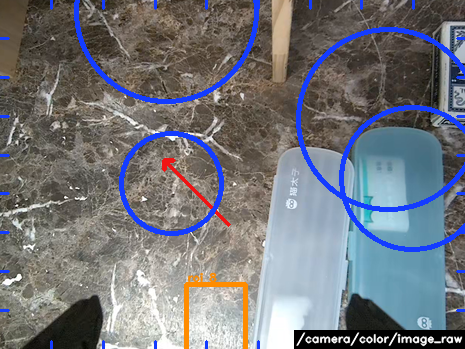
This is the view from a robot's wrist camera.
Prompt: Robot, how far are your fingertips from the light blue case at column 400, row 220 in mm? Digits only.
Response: 220

